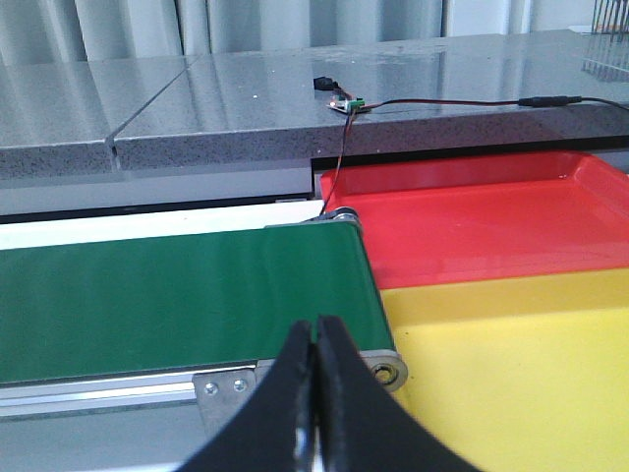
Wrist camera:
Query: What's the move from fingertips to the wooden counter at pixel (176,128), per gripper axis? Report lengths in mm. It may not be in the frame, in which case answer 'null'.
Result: null
